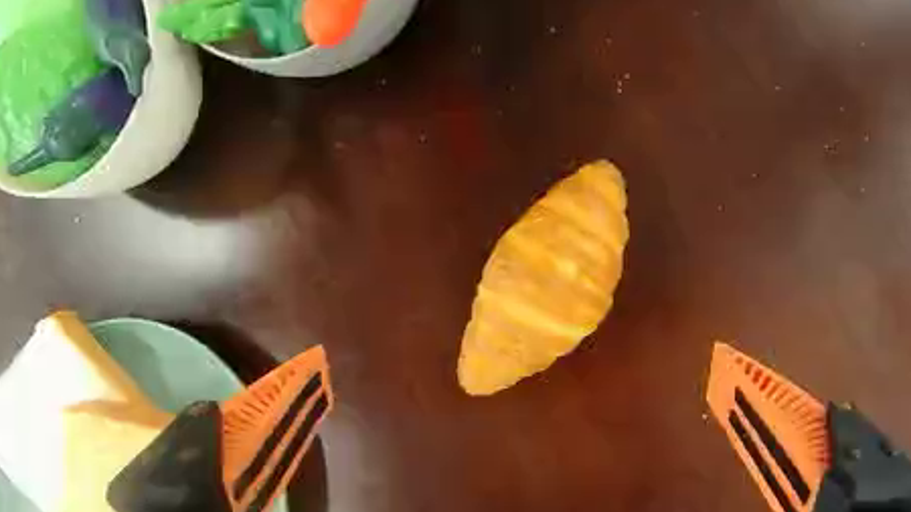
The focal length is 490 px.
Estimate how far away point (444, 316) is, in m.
0.301
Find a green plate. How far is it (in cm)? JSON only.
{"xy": [173, 369], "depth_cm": 33.4}
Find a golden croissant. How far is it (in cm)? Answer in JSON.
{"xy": [551, 274], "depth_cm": 24.1}
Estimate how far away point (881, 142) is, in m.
0.250
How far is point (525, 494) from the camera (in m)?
0.282
